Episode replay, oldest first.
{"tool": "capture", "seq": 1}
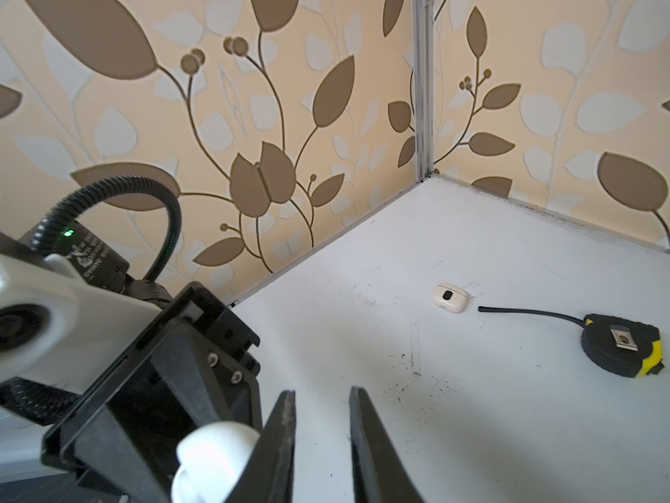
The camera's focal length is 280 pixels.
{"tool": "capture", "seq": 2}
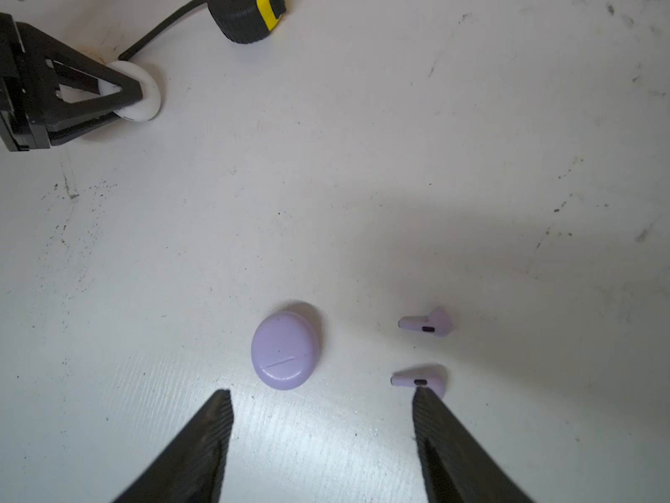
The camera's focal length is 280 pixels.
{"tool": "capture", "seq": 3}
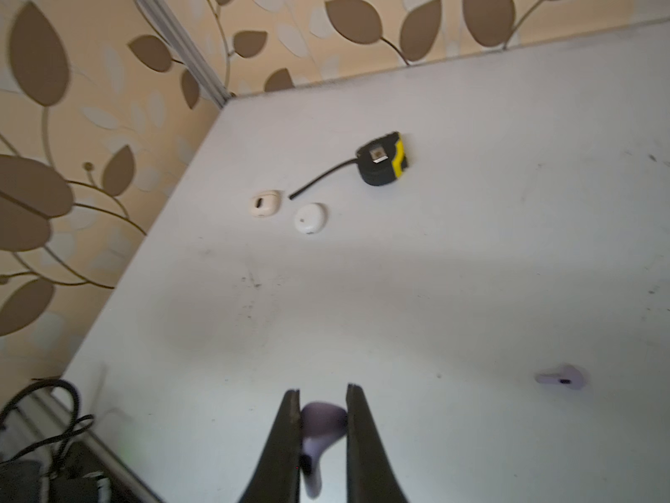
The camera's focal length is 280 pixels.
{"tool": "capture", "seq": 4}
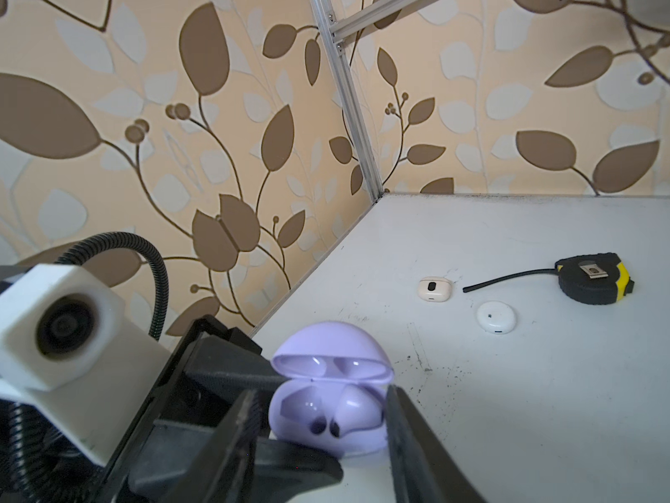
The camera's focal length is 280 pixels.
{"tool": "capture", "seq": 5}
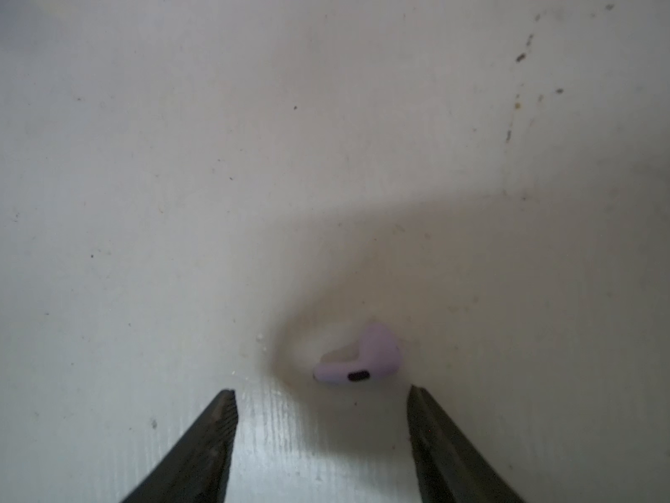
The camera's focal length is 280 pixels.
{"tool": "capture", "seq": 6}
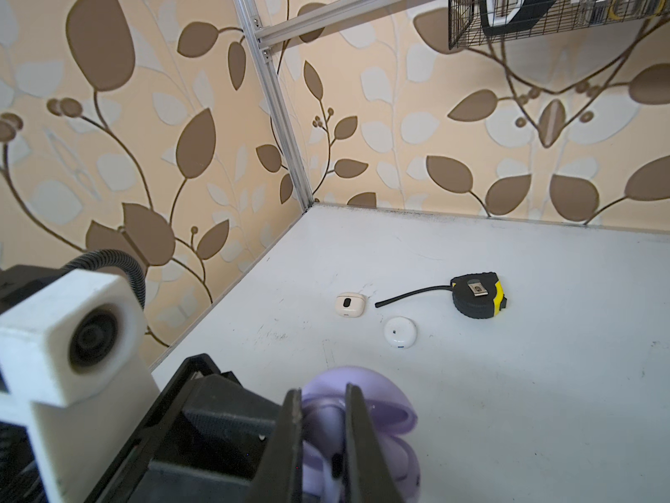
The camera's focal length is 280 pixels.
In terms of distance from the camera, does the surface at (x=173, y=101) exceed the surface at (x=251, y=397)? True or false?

True

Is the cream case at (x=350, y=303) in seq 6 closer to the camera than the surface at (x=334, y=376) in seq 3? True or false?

False

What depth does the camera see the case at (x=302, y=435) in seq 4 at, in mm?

107

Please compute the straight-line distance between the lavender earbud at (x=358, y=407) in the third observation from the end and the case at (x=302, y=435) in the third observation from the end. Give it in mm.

25

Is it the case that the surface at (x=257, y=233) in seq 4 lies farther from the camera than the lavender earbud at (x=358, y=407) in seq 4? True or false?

True

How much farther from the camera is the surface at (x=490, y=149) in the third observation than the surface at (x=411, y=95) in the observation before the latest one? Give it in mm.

285

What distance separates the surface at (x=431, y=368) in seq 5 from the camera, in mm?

101

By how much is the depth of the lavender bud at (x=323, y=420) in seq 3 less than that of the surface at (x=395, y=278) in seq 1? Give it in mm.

482

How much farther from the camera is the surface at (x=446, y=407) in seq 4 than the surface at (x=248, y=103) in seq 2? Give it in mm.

111

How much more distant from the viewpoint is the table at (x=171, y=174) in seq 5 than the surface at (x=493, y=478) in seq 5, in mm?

60

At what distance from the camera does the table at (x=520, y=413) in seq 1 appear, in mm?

369

